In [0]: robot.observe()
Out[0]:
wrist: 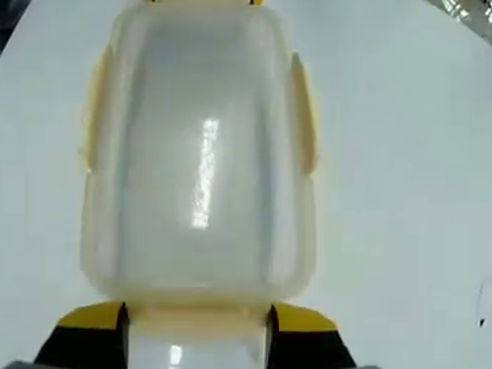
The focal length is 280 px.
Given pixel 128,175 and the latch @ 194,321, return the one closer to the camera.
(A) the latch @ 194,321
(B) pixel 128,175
A
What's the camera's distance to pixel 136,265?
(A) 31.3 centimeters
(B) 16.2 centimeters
B
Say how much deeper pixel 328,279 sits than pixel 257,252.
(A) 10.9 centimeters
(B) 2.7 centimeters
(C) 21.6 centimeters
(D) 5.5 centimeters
B
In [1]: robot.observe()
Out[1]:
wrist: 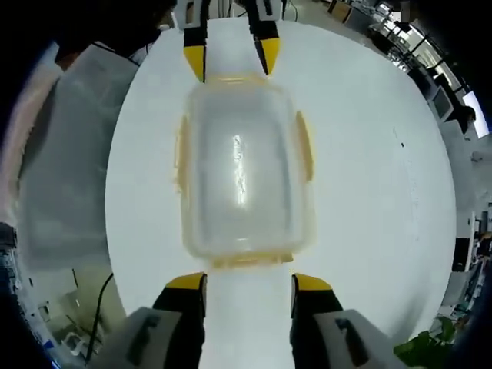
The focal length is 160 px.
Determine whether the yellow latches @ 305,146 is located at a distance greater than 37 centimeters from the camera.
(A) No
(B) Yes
A
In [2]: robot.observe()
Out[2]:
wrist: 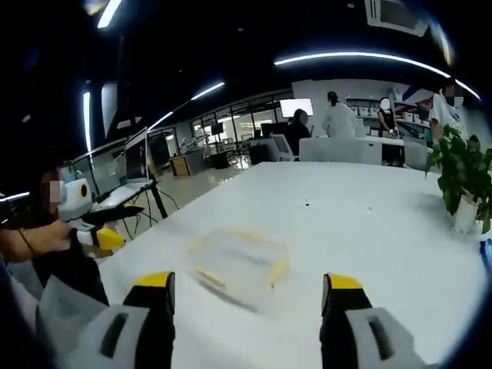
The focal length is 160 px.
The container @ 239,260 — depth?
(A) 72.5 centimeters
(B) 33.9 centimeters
B
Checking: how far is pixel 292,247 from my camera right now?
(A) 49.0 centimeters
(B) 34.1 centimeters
B
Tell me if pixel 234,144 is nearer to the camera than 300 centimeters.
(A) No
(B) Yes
A
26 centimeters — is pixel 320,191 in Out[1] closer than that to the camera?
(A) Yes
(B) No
A
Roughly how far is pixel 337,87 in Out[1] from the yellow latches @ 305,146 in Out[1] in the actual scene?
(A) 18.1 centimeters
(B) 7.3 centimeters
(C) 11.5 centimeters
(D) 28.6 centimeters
A
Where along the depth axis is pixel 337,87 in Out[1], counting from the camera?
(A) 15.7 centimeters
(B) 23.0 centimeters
B
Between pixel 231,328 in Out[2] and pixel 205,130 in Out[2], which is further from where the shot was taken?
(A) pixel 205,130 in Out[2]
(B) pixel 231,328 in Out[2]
A
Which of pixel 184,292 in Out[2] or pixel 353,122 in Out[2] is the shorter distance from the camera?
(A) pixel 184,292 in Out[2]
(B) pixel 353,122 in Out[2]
A
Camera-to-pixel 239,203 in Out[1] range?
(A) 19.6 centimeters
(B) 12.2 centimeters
A
